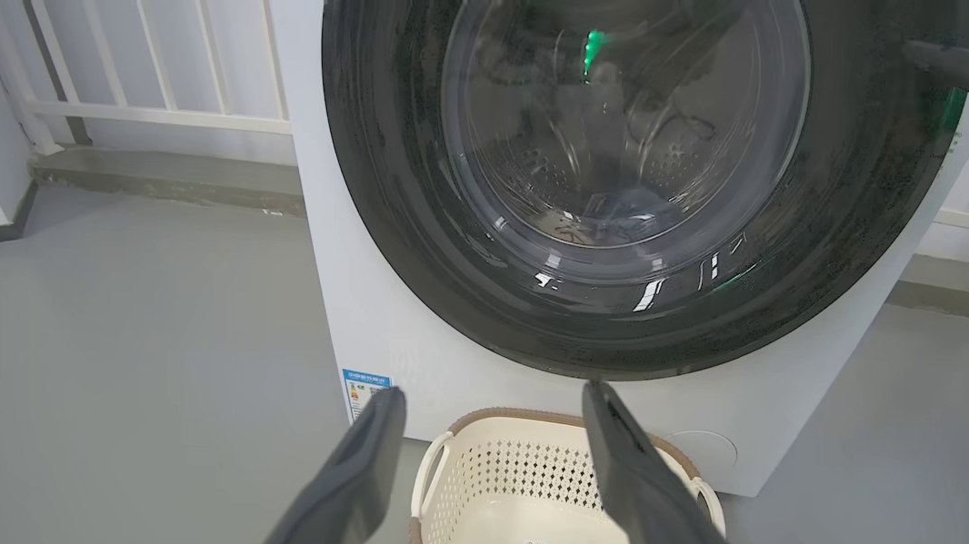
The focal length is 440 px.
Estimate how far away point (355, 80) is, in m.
0.334
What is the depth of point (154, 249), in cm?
107.7
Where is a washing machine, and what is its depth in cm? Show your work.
Pixel: (626, 182)
Edges: (314, 247), (914, 247)
Span in pixels = 914 − 314 = 600 px
Real span ≈ 56.0 cm
Depth = focal length × real span ÷ span in pixels = 440 × 56.0 ÷ 600 = 41.1 cm
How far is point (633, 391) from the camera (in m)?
0.501
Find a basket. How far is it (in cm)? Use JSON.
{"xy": [517, 539], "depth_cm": 52.2}
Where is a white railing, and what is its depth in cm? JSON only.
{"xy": [32, 107], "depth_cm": 121.0}
